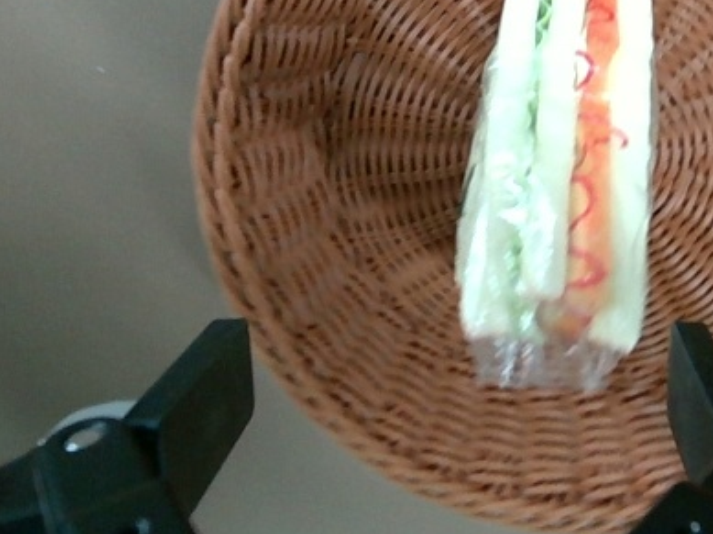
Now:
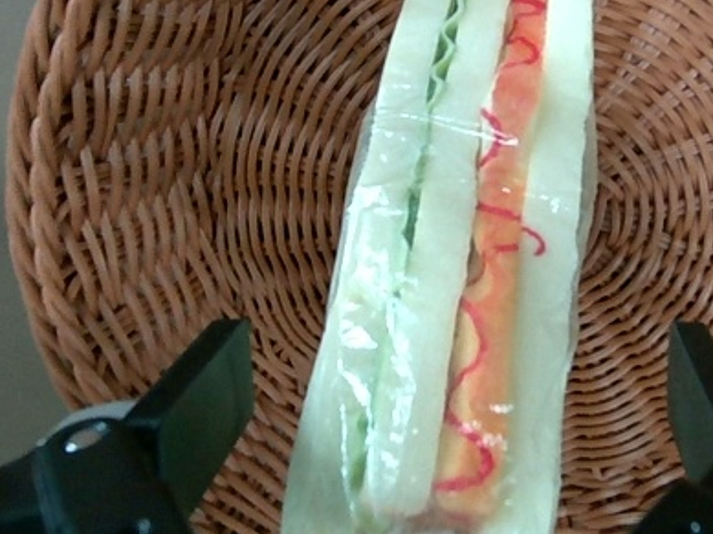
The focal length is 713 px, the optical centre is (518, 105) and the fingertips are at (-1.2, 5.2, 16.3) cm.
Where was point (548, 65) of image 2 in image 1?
[621, 22]
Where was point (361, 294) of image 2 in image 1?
[505, 166]
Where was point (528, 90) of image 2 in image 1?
[610, 37]
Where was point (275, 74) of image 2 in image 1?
[391, 38]
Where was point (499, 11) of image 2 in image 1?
out of view
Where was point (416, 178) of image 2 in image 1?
[534, 96]
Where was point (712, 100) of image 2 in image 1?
out of view
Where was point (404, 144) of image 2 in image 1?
[522, 73]
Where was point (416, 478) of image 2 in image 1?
[554, 277]
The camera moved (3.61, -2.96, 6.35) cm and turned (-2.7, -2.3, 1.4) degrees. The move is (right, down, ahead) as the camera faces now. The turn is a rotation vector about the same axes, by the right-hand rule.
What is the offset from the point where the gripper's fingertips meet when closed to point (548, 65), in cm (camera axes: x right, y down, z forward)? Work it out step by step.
In image 1: (621, 22)
Lens distortion: small
Corrected for the turn = (621, 22) rotated by (2.7, 2.3, -1.4) degrees = (649, -16)
Parallax in x = 649 - 548 = 101 px
Pixels from centre = 649 - 518 = 131 px
Depth = (focal length * move right - pixels from centre * move ahead) / parallax = (713 * 3.61 - 131 * 6.35) / 101 = (2573.93 - 831.85) / 101 = 1742.08 / 101 = 17.2 cm
Right of the camera = (x - centre x) * depth / focal length = (548 - 518) * 17.2 / 713 = 0.7 cm
Down from the camera = (y - centre y) * depth / focal length = (65 - 105) * 17.2 / 713 = -1.0 cm
Offset = (right, down, depth) - fingertips = (0.7, -1.0, 17.2) - (-1.2, 5.2, 16.3) = (1.9, -6.2, 0.9) cm
Would closing now pinch that exact spot? no
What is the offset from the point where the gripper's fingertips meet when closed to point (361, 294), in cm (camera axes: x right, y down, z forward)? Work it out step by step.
In image 1: (505, 166)
Lens distortion: small
Corrected for the turn = (505, 166) rotated by (2.7, 2.3, -1.4) degrees = (535, 132)
Parallax in x = 535 - 361 = 174 px
Pixels from centre = 535 - 518 = 17 px
Depth = (focal length * move right - pixels from centre * move ahead) / parallax = (713 * 3.61 - 17 * 6.35) / 174 = (2573.93 - 107.95) / 174 = 2465.98 / 174 = 14.2 cm
Right of the camera = (x - centre x) * depth / focal length = (361 - 518) * 14.2 / 713 = -3.1 cm
Down from the camera = (y - centre y) * depth / focal length = (294 - 105) * 14.2 / 713 = 3.8 cm
Offset = (right, down, depth) - fingertips = (-3.1, 3.8, 14.2) - (-1.2, 5.2, 16.3) = (-1.9, -1.4, -2.1) cm
Would closing now pinch that exact spot? no
